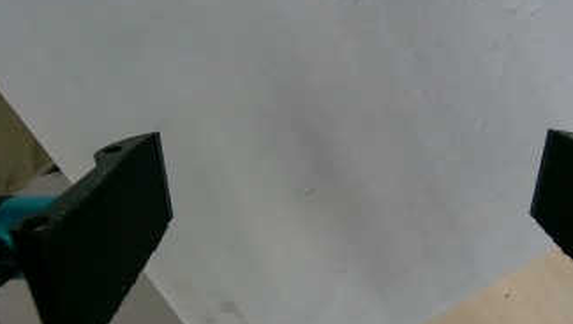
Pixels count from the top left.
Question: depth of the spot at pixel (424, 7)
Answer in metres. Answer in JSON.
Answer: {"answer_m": 0.179}

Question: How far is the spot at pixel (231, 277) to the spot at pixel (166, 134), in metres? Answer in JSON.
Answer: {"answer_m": 0.083}

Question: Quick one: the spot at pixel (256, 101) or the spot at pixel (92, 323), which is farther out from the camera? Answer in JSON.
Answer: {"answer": "spot at pixel (256, 101)"}

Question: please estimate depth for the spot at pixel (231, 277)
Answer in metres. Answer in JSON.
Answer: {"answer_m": 0.210}

